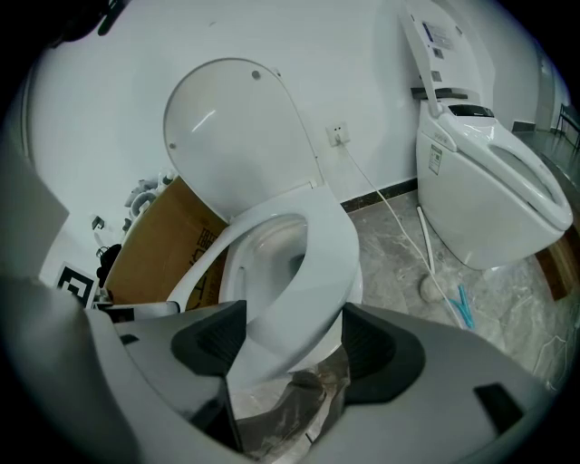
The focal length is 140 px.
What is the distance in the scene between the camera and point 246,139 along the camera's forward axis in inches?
10.77

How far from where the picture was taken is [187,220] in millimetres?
405

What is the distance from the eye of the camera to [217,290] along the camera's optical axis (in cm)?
43.1

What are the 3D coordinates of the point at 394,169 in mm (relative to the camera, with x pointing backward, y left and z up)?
(-559, -523, 333)

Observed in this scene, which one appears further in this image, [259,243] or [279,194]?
[259,243]

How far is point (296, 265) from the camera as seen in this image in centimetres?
53.2

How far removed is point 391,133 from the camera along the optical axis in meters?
0.433

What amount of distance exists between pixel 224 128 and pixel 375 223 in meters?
0.747

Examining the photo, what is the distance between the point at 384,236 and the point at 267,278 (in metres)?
0.575

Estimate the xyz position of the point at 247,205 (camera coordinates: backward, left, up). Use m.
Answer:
(-0.412, 0.137, 0.091)

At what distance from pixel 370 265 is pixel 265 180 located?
54.6 centimetres

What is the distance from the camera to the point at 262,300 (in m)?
0.383

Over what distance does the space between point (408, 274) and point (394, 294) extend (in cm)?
10.7

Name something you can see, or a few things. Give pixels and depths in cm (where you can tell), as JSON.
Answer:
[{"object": "white cable", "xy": [393, 213]}, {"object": "socket", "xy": [340, 131], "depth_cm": 44.6}, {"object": "floor", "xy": [398, 239], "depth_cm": 55.3}]

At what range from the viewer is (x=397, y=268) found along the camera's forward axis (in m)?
0.489

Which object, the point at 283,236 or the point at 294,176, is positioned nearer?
the point at 294,176

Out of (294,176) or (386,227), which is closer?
(294,176)

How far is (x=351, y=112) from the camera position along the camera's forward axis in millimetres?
391
